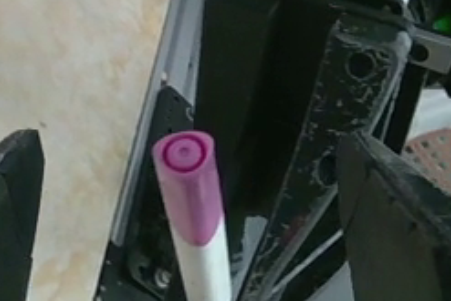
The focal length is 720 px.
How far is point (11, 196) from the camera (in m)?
0.123
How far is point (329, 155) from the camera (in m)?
0.209
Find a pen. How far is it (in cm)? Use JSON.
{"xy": [185, 155], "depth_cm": 14.3}
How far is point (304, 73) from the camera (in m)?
0.224
